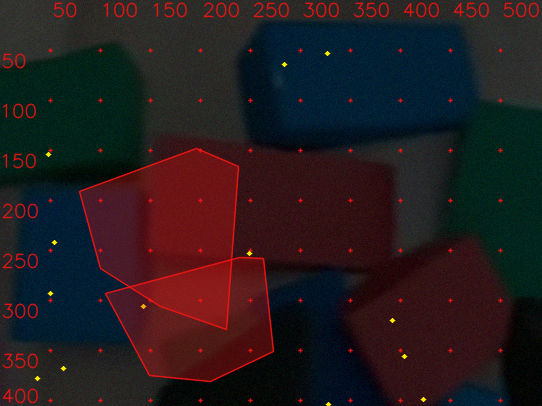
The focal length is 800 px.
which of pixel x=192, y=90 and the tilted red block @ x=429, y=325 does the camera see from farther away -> pixel x=192, y=90
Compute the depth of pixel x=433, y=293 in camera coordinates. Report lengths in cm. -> 18.6
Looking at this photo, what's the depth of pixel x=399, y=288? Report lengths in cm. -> 18.5
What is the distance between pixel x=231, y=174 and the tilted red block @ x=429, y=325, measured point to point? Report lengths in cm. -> 6.1
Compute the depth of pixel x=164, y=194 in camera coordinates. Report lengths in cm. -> 19.7
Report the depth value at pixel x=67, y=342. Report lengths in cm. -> 19.8
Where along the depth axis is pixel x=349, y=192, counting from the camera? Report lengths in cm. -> 21.0
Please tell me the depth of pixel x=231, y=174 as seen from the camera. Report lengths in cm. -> 20.2
